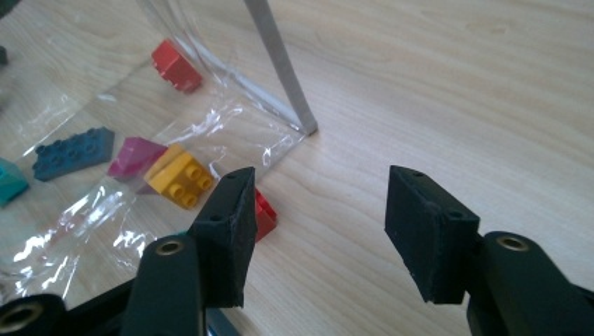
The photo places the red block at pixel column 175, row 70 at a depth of twenty-five centimetres.
